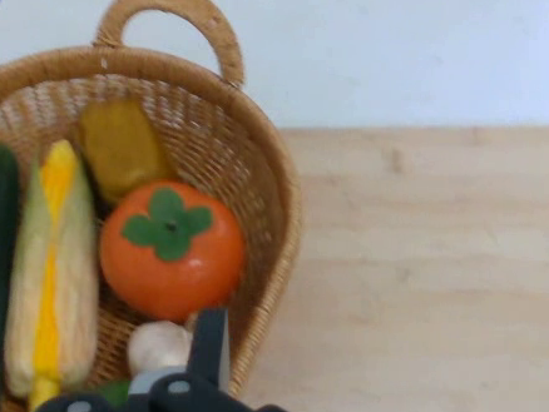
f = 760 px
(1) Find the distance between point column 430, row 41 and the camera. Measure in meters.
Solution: 0.674
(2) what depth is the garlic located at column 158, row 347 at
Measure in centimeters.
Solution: 44.1
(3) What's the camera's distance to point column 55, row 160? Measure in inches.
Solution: 20.8
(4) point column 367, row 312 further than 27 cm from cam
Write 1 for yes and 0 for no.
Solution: 1
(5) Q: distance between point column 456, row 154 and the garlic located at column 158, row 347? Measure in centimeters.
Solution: 28.7
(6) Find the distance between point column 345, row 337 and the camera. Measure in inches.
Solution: 19.7
